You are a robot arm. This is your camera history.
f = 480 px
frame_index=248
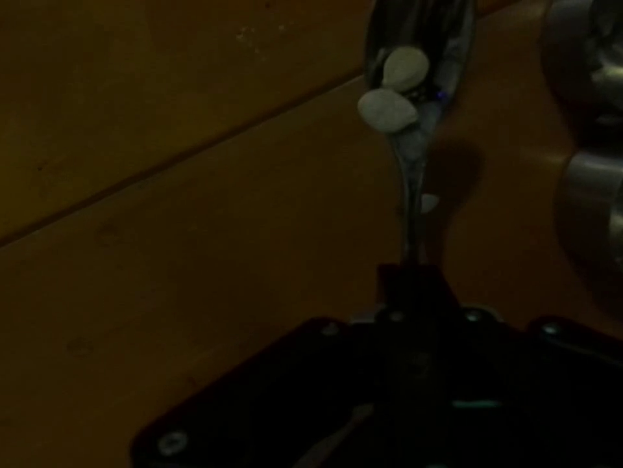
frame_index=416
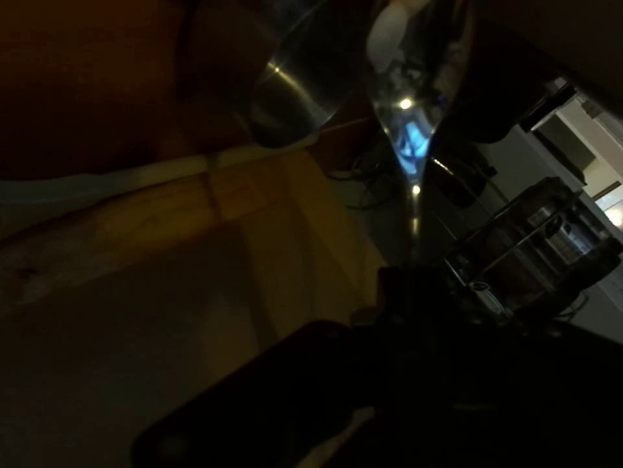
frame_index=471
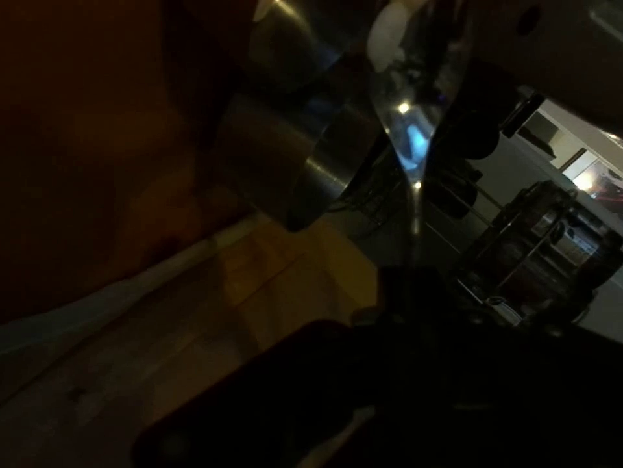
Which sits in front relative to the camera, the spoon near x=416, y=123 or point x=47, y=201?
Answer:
The spoon near x=416, y=123.
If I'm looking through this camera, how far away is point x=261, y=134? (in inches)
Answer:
Approximately 7.4 inches.
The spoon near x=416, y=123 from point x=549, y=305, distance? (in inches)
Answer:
Approximately 13.8 inches.
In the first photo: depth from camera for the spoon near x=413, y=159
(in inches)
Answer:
Approximately 5.8 inches.
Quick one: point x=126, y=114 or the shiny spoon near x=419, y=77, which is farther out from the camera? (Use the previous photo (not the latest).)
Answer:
Point x=126, y=114.
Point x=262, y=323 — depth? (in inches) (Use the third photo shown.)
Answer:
Approximately 12.8 inches.
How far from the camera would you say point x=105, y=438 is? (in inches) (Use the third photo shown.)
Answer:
Approximately 9.8 inches.
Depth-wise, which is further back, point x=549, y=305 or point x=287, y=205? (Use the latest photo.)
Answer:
Point x=549, y=305.
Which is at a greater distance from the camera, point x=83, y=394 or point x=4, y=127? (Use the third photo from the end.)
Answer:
Point x=83, y=394.
